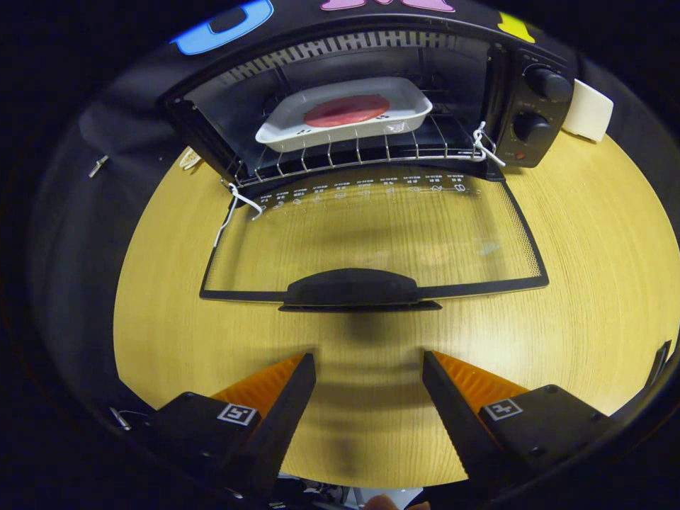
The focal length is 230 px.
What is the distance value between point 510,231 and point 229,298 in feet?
0.934

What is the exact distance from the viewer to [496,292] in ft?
0.511

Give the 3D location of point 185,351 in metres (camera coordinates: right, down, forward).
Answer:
(-0.197, 0.131, 0.215)

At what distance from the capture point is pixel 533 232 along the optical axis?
0.564 feet

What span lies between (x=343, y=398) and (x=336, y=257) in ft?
0.466

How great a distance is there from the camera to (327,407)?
6.10 inches

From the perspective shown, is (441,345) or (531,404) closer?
(531,404)

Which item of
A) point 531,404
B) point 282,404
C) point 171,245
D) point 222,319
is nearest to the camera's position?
point 531,404

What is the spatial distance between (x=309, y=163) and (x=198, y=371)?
284 millimetres

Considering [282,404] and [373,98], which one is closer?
[282,404]

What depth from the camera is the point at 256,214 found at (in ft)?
0.851

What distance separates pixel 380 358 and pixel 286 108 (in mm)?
296

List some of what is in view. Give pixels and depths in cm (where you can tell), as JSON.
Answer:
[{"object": "white tray", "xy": [343, 114], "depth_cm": 16.9}, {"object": "glass door", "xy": [377, 234]}, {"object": "wooden table", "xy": [604, 283]}, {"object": "white block", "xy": [588, 110]}, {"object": "dark door handle", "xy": [352, 289]}, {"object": "wire rack", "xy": [364, 151]}]

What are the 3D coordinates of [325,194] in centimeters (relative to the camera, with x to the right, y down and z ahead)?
(-1.7, -7.5, 24.4)

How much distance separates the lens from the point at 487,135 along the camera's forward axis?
0.148 m

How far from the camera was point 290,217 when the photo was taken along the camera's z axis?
0.243m

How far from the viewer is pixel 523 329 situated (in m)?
0.140

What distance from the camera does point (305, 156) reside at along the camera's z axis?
19.6 centimetres
